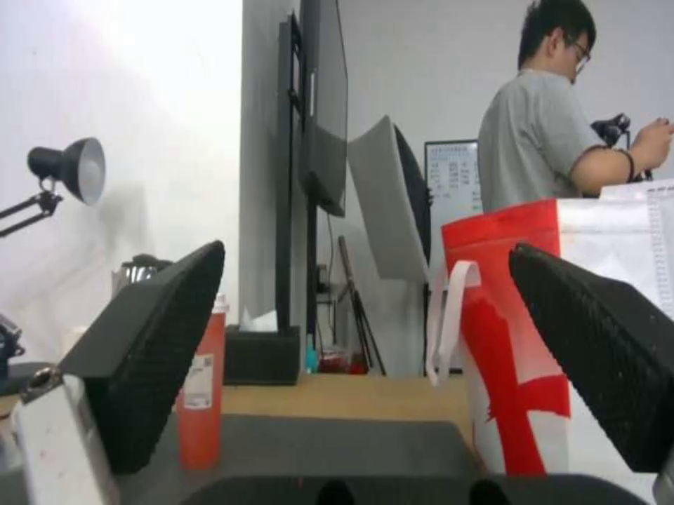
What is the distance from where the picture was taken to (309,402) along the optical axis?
0.750m

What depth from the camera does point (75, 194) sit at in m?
0.787

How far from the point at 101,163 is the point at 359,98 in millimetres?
2843

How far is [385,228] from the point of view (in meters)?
2.076

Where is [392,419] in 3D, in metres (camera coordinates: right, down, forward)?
(0.105, 0.246, 0.667)

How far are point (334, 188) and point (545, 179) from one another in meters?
0.716

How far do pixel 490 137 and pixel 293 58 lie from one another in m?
0.727

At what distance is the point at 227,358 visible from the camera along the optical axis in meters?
0.831

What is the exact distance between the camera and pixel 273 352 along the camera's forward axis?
2.757 ft

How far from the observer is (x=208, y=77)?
971mm

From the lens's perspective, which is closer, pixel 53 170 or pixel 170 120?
pixel 53 170

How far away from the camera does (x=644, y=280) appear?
0.997 ft

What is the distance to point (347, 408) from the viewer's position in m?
0.721

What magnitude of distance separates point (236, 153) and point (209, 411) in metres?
0.610

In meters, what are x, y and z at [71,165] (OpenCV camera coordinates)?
(-0.613, -0.151, 0.771)

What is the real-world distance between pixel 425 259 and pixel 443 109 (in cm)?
180.7

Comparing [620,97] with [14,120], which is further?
[620,97]

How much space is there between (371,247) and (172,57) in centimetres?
154.6

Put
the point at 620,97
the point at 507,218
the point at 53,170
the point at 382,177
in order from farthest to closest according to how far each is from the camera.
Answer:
the point at 620,97, the point at 382,177, the point at 53,170, the point at 507,218

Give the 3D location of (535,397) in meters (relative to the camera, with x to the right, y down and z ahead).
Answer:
(0.198, 0.109, 0.340)

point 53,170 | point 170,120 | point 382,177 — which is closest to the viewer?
point 53,170

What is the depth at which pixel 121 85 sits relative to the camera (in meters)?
0.993

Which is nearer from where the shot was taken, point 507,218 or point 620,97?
point 507,218
